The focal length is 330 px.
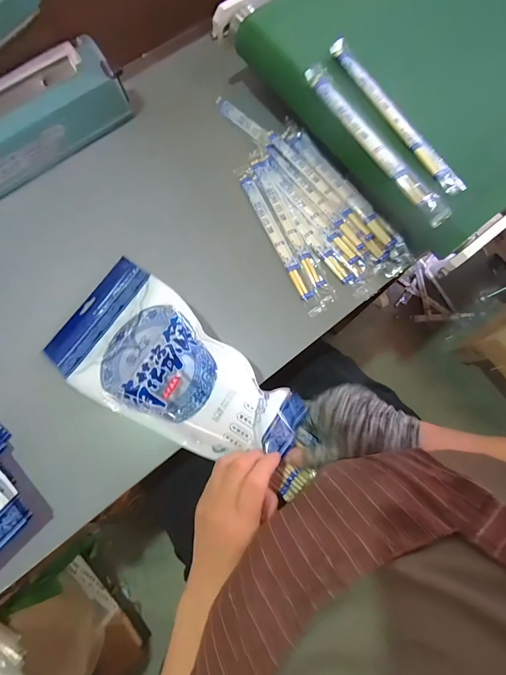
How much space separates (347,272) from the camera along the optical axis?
1.379ft

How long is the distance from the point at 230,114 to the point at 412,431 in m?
0.469

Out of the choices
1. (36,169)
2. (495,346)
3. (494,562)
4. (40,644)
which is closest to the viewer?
(494,562)

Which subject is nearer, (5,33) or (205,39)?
(5,33)

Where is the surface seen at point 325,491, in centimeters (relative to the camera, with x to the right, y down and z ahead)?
(5.6, 11.8, 25.1)

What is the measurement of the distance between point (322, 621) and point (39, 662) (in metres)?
0.733

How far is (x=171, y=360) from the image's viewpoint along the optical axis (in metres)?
0.333

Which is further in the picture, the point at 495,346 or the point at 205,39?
the point at 495,346

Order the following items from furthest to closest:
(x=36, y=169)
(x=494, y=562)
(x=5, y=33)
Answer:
1. (x=36, y=169)
2. (x=5, y=33)
3. (x=494, y=562)

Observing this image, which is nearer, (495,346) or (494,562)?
(494,562)

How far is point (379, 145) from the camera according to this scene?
357 mm

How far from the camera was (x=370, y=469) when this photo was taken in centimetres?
25.2

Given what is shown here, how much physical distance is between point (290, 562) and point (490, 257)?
41.43 inches

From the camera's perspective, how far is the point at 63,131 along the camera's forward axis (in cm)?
42.4

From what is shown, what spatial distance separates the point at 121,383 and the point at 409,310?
0.911m

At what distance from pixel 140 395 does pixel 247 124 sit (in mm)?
392

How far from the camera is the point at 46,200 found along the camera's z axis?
1.572 ft

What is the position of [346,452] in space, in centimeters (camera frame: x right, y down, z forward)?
(8.8, 10.9, 31.0)

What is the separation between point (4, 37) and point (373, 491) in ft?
1.869

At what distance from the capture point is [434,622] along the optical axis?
0.166 meters

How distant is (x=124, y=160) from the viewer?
0.517m

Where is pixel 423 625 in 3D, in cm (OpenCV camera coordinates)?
(8.7, 14.7, 16.7)

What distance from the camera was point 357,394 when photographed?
339mm
